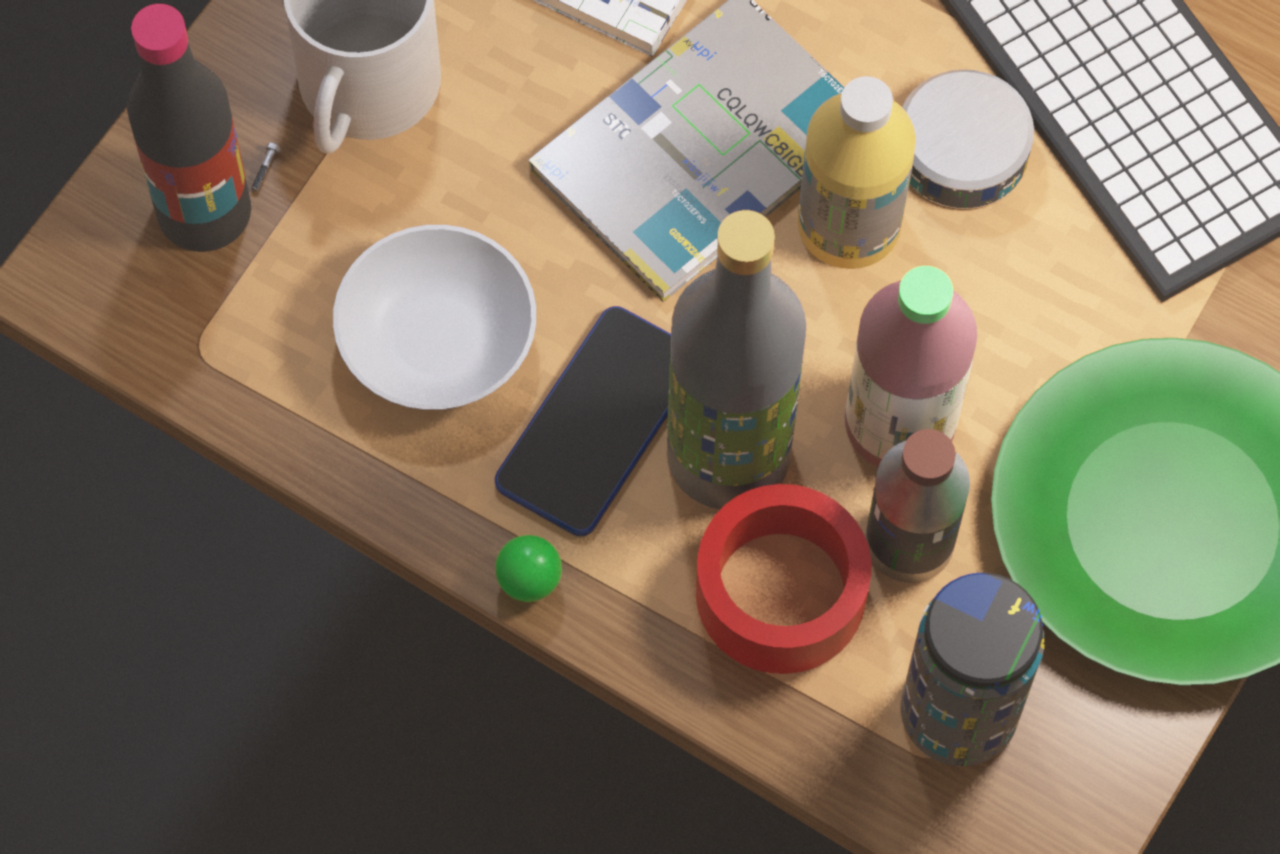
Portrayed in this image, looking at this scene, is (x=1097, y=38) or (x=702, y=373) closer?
(x=702, y=373)

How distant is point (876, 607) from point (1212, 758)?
3.281ft

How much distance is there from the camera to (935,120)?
2.120m

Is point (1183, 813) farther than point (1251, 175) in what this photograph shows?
Yes

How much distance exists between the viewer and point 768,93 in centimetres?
215.1

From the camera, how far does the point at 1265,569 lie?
6.687 ft

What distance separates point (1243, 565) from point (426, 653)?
1.098 m

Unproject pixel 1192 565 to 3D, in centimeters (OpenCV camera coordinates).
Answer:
(33.3, 8.3, 203.9)

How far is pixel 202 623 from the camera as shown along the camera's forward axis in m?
2.990

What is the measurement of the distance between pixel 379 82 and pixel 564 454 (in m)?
0.257

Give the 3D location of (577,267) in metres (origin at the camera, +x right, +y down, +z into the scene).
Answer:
(-0.039, -0.100, 2.118)

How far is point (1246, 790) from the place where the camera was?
9.636ft

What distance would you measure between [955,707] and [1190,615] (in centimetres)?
20.7

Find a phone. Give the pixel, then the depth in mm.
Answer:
(592, 424), 2068 mm

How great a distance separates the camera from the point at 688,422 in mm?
1958

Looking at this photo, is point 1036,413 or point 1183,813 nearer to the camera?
point 1036,413

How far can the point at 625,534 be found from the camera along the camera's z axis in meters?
2.049

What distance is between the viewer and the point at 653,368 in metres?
2.082
